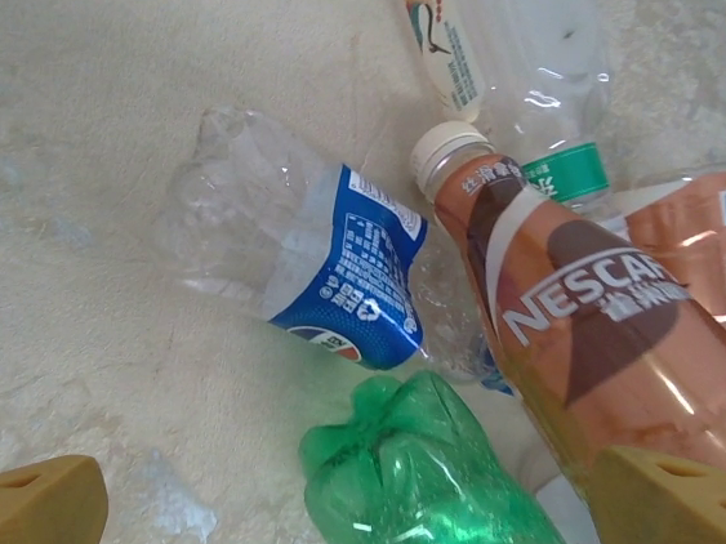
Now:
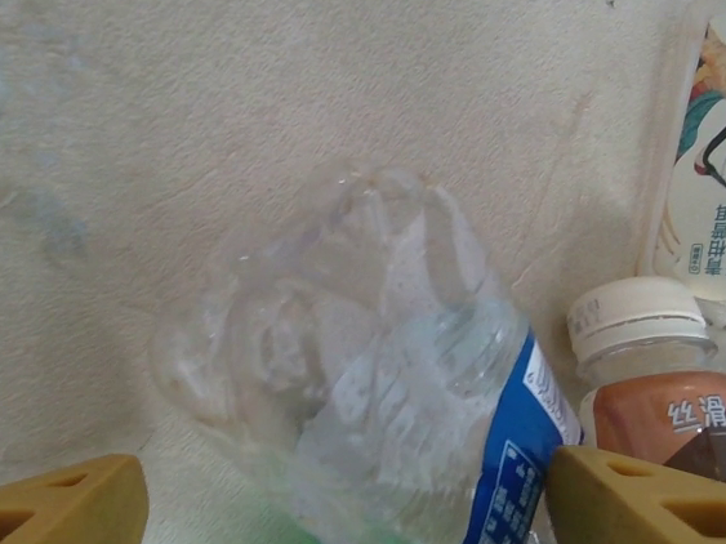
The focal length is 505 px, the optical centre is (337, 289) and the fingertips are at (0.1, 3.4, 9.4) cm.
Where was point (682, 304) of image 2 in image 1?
[460, 130]
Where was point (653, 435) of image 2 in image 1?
[461, 204]
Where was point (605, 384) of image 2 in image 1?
[435, 195]
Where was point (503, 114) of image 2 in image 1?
[303, 71]
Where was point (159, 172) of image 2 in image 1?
[114, 184]
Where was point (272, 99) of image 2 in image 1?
[159, 122]
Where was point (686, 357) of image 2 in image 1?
[467, 156]
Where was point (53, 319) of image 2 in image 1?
[91, 282]
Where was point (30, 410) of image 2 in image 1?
[100, 336]
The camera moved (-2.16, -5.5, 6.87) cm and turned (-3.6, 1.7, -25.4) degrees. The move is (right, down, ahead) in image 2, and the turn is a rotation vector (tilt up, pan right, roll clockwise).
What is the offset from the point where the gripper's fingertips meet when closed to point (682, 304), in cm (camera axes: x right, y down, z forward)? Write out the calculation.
Match in image 1: (460, 130)
Lens distortion: small
Without the rotation = (460, 130) rotated by (3.6, -1.7, 25.4) degrees = (510, 163)
Disparity in x = 510 - 682 = -172 px
Pixels from centre = 510 - 337 = 173 px
Depth = (focal length * move right - pixels from centre * move ahead) / disparity = (505 * (-2.16) - 173 * 6.87) / (-172) = (-1090.8 - 1188.51) / (-172) = -2279.31 / (-172) = 13.3 cm
Right of the camera = (x - centre x) * depth / focal length = (682 - 337) * 13.3 / 505 = 9.1 cm
Down from the camera = (y - centre y) * depth / focal length = (304 - 289) * 13.3 / 505 = 0.4 cm
From the fingertips = (right, down, depth) - fingertips = (9.1, 0.4, 13.3) - (0.1, 3.4, 9.4) = (9.0, -3.0, 3.9) cm
Is that point where the fingertips would close? no
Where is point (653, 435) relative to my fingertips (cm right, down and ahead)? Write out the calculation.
Match in image 1: (461, 204)
Lens distortion: small
Without the rotation = (461, 204) rotated by (3.6, -1.7, 25.4) degrees = (478, 231)
Disparity in y = 231 - 435 = -204 px
Pixels from centre = 231 - 289 = -58 px
Depth = (focal length * move down - pixels from centre * move ahead) / disparity = (505 * (-5.5) - (-58) * 6.87) / (-204) = (-2777.5 - (-398.46)) / (-204) = -2379.04 / (-204) = 11.7 cm
Right of the camera = (x - centre x) * depth / focal length = (653 - 337) * 11.7 / 505 = 7.3 cm
Down from the camera = (y - centre y) * depth / focal length = (435 - 289) * 11.7 / 505 = 3.4 cm
From the fingertips = (right, down, depth) - fingertips = (7.3, 3.4, 11.7) - (0.1, 3.4, 9.4) = (7.2, 0.0, 2.3) cm
Is that point where the fingertips would close? no
